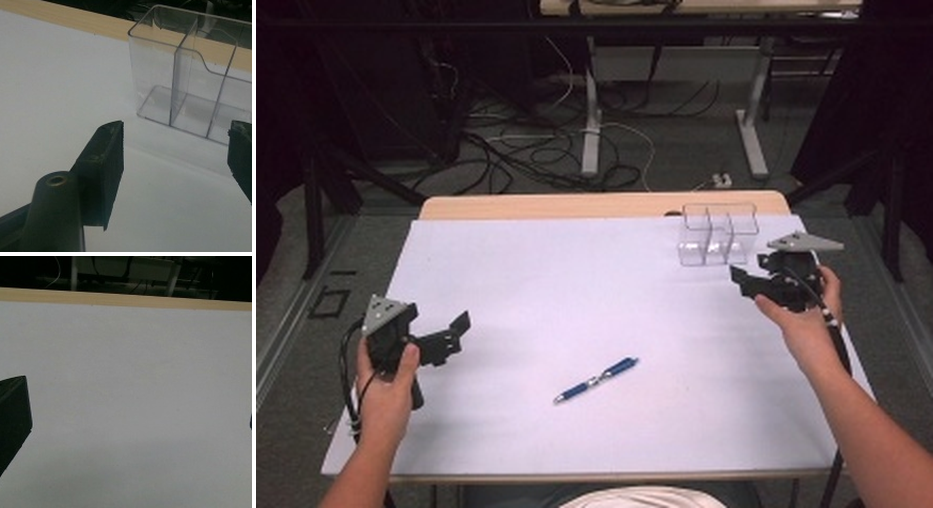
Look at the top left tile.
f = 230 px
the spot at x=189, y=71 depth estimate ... 7 inches
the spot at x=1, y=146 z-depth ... 10 inches
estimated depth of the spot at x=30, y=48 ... 15 inches
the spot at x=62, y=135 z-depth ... 10 inches
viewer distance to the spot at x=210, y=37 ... 8 inches
